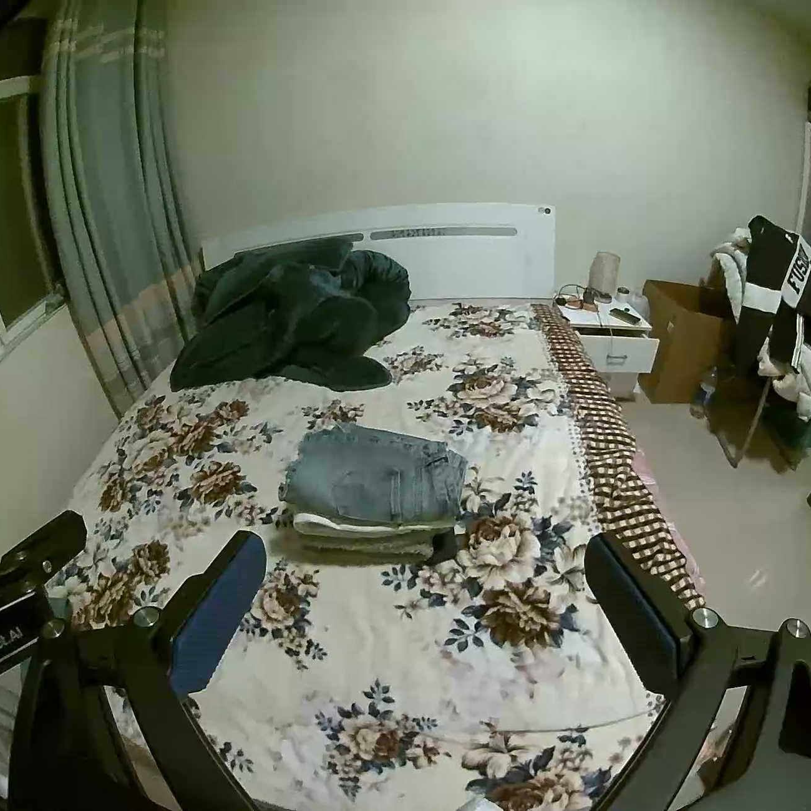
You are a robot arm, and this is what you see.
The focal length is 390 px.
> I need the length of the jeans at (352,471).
0.33 m
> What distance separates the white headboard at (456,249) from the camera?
1.79 m
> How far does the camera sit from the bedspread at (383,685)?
0.58 m
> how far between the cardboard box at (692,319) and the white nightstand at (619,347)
0.48 m
